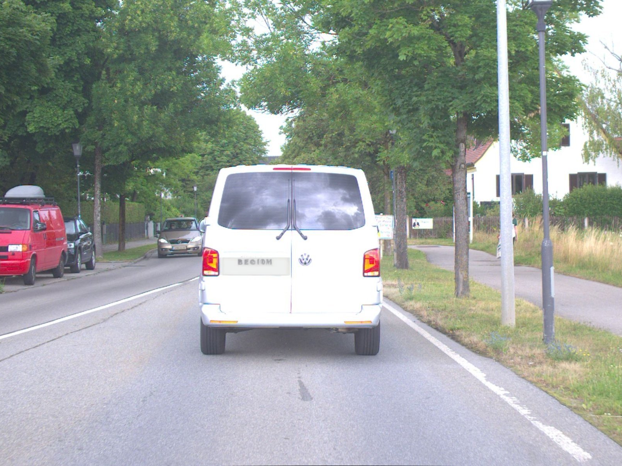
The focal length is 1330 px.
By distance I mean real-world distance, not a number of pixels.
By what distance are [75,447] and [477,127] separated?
14.5m

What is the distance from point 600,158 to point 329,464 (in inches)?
2472

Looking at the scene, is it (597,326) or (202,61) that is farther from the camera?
(202,61)

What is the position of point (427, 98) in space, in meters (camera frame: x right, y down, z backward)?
(1.91, -2.20, -21.85)

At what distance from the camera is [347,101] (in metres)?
31.0

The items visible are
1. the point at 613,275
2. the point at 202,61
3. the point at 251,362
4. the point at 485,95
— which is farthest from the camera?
the point at 202,61

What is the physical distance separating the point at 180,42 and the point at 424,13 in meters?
28.4

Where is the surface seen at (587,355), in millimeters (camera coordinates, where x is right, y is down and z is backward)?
(2749, 1208, -13192)

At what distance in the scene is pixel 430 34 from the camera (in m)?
19.7

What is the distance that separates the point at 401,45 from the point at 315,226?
365 inches

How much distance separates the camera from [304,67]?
3157 cm

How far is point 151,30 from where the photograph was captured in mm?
45161

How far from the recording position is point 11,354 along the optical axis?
14.2 m

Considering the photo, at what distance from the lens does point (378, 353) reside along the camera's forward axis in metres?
13.3

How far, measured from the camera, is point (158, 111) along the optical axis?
147 feet

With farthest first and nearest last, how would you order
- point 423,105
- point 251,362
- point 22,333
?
point 423,105
point 22,333
point 251,362

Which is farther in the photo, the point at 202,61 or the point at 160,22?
the point at 202,61

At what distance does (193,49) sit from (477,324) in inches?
1178

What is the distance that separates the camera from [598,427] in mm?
9421

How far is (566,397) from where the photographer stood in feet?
36.0

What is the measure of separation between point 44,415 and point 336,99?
2302 centimetres

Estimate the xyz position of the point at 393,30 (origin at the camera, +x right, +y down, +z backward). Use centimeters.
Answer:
(127, -308, -2039)

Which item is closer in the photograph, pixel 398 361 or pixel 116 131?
pixel 398 361
